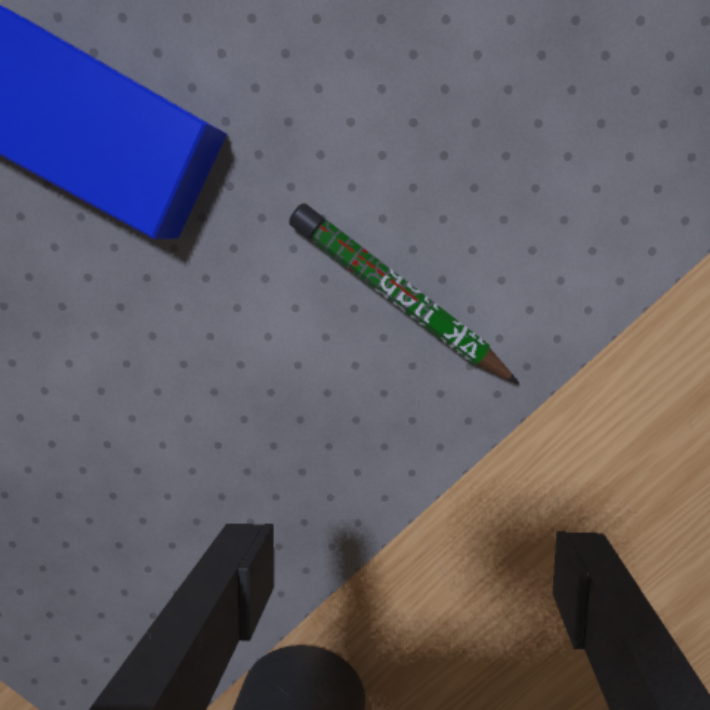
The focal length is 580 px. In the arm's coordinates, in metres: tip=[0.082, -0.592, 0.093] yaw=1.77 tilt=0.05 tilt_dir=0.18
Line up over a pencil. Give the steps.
Pencil: at (397, 290)
Going straight down, the gripper lands at: (417, 437)
Error right in the picture ≈ -0.009 m
Error up in the picture ≈ 0.058 m
Picture right, in the arm's axes = (cos(yaw), sin(yaw)) = (cos(1.77), sin(1.77)) = (-0.198, 0.980)
Picture up, in the arm's axes = (-sin(yaw), cos(yaw)) = (-0.980, -0.198)
Move = error right × picture right + error up × picture up = -0.009 × (-0.198, 0.980) + 0.058 × (-0.980, -0.198) = (-0.055, -0.020) m
Target = tip + move = (0.082, -0.592) + (-0.055, -0.020) = (0.027, -0.612) m
Distance to move = √((-0.055)² + (-0.020)²) = 0.059 m
Lined up to begin with (within 0.02 m)? 0.059 ≥ 0.02, so no
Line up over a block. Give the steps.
Block: at (80, 123)
Going straight down, the gripper lands at: (417, 437)
Error right in the picture ≈ -0.108 m
Error up in the picture ≈ 0.108 m
Picture right, in the arm's axes = (cos(yaw), sin(yaw)) = (cos(1.77), sin(1.77)) = (-0.198, 0.980)
Picture up, in the arm's axes = (-sin(yaw), cos(yaw)) = (-0.980, -0.198)
Move = error right × picture right + error up × picture up = -0.108 × (-0.198, 0.980) + 0.108 × (-0.980, -0.198) = (-0.084, -0.127) m
Target = tip + move = (0.082, -0.592) + (-0.084, -0.127) = (-0.002, -0.719) m
Distance to move = √((-0.084)² + (-0.127)²) = 0.152 m
Lined up to begin with (within 0.02 m)? 0.152 ≥ 0.02, so no
